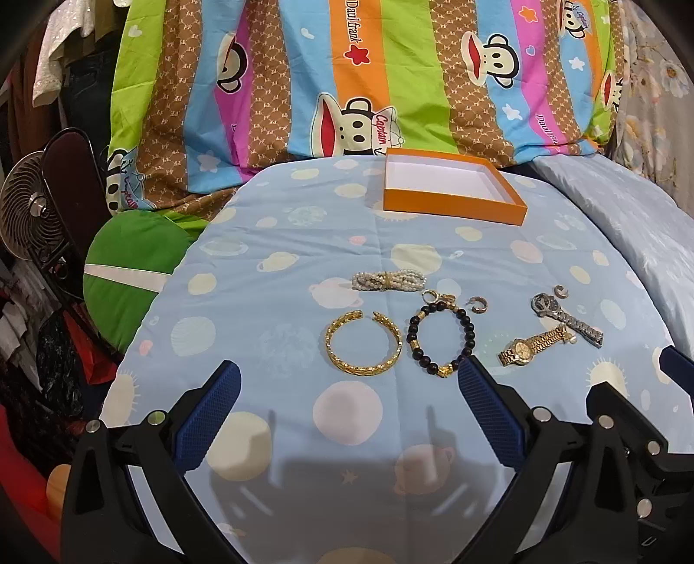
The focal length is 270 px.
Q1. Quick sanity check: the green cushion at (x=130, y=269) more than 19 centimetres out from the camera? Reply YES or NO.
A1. YES

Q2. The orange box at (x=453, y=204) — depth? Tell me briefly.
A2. Somewhere near 31.9 centimetres.

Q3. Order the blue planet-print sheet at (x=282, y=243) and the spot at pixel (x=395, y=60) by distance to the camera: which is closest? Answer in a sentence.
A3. The blue planet-print sheet at (x=282, y=243) is nearer the lens.

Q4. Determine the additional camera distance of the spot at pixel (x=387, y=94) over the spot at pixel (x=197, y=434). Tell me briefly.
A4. About 44.8 centimetres.

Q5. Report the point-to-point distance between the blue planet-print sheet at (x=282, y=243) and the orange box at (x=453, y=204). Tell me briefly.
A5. Just about 22.2 centimetres.

